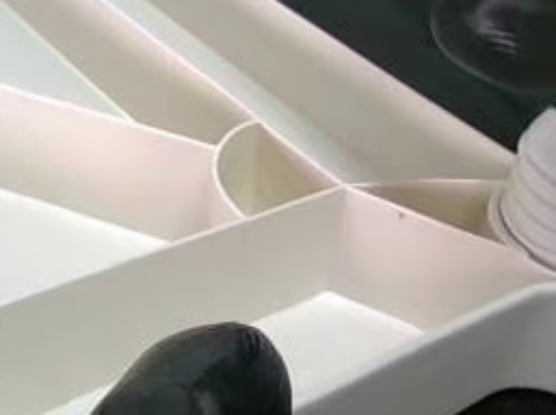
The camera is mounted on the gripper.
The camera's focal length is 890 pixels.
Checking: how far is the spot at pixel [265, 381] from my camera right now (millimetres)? around 88 millimetres
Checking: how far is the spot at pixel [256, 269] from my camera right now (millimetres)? around 140 millimetres
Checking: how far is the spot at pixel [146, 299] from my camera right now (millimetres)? around 128 millimetres
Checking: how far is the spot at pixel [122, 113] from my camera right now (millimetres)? around 200 millimetres
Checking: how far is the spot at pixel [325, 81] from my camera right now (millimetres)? around 196 millimetres
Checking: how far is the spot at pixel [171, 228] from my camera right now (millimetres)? around 162 millimetres
